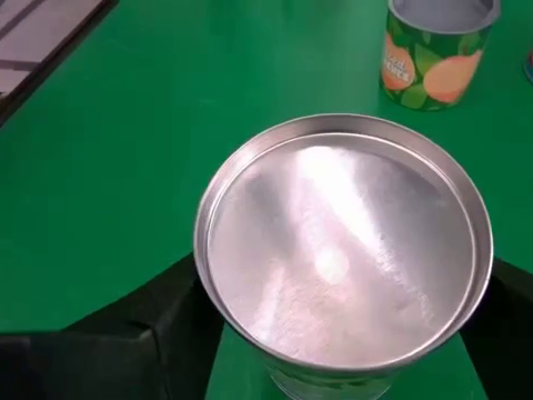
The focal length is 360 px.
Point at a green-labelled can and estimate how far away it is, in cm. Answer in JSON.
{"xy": [436, 28], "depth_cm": 21.0}
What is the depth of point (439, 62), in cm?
21.2
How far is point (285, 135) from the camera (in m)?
0.10
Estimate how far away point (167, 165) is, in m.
0.23
